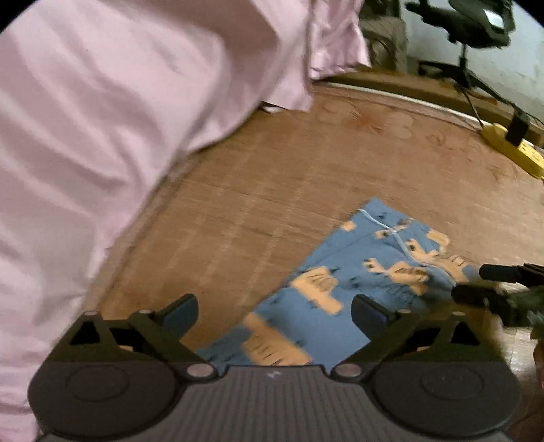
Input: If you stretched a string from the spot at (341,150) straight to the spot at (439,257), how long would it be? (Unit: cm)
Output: about 23.4 cm
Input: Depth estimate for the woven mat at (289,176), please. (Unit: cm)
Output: about 39.0 cm
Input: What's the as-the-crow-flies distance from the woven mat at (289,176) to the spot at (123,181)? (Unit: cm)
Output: about 27.4 cm
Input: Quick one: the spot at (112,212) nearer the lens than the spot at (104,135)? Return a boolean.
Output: false
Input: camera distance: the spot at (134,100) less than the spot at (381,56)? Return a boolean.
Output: true
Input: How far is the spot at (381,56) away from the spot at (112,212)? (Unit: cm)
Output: about 68.1 cm
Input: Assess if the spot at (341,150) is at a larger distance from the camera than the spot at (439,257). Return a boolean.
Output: true
